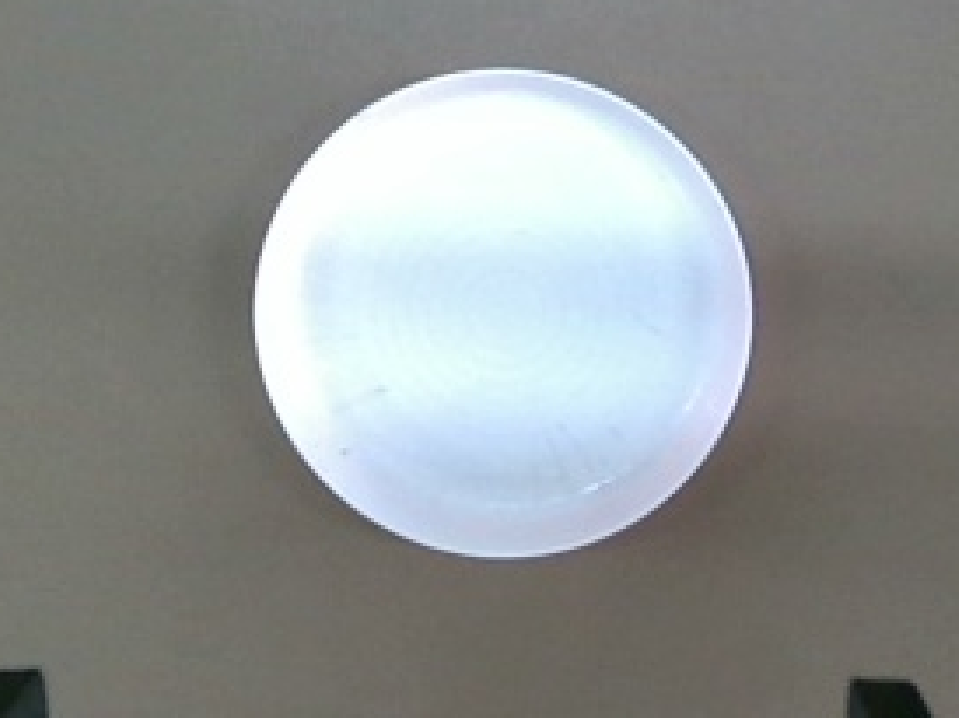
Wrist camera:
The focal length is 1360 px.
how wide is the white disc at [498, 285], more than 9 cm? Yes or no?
Yes
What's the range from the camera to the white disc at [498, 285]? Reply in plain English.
Measured from the camera, the white disc at [498, 285] is 51.6 cm away.
